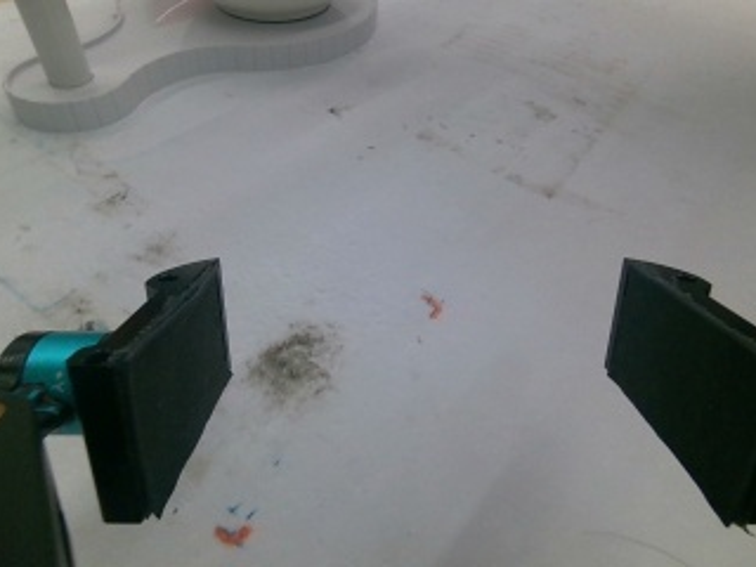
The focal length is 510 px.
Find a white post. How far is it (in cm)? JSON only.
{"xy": [64, 72], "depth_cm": 24.3}
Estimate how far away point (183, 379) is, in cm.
8.0
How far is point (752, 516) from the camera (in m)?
0.070
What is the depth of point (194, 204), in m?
0.216
